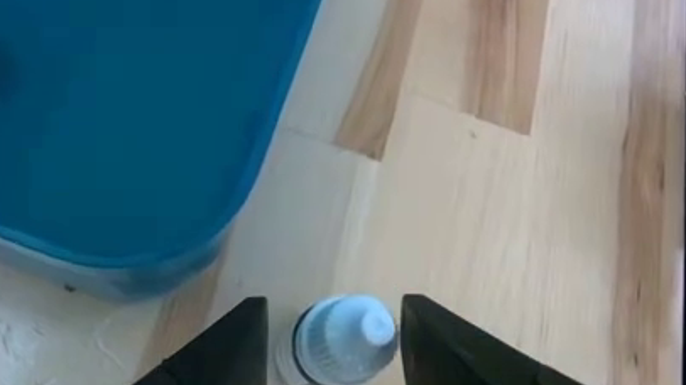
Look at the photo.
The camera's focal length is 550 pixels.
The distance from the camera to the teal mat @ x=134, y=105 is 14.8 cm.
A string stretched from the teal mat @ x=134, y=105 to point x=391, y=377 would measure 10.0 cm.
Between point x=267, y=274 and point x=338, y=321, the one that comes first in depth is point x=338, y=321.
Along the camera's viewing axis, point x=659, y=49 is 21.5 cm out.
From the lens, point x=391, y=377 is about 14.0 cm away.
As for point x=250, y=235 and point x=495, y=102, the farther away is point x=495, y=102.
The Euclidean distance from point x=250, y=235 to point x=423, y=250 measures 4.9 cm.
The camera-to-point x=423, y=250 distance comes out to 15.7 cm.
